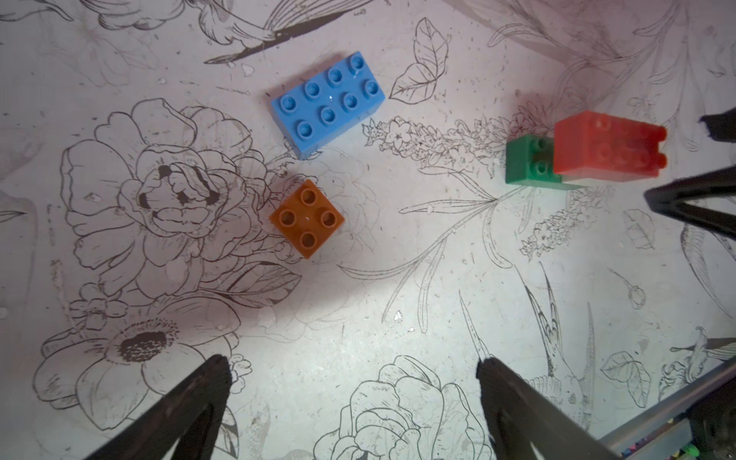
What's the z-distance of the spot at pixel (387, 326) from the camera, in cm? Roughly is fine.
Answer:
18 centimeters
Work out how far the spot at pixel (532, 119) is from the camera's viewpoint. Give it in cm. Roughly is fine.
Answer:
22 centimeters
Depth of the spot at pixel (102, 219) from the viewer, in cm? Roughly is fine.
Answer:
14 centimeters
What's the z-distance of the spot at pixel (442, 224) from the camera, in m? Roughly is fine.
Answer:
0.19 meters
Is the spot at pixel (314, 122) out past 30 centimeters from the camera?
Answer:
No
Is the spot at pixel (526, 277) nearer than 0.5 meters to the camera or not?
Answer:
Yes
